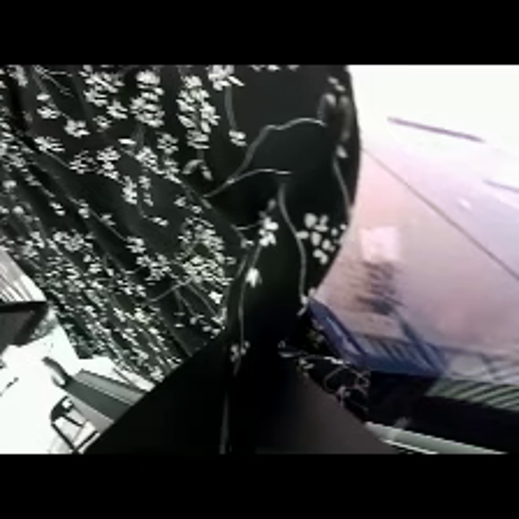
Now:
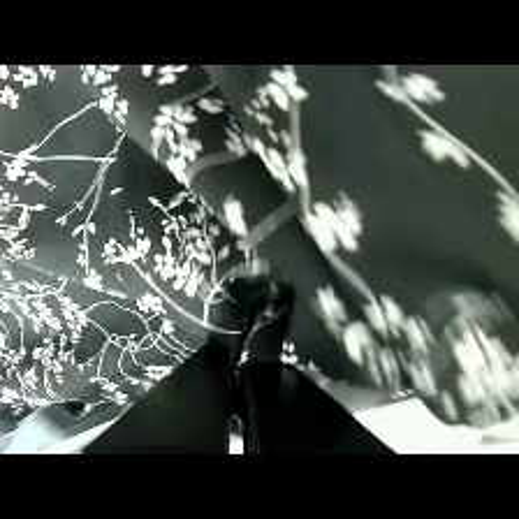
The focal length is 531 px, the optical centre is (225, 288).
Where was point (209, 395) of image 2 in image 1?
on the gripper
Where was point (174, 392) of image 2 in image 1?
on the gripper
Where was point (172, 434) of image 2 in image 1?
on the gripper
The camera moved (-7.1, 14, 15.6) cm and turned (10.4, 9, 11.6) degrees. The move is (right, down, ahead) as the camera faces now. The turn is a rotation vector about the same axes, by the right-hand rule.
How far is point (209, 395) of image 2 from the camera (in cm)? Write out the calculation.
Match in image 1: it moves with the camera, so can't triangulate
Depth ≈ 11.5 cm
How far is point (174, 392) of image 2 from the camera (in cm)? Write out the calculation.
Match in image 1: it moves with the camera, so can't triangulate
Depth ≈ 11.5 cm
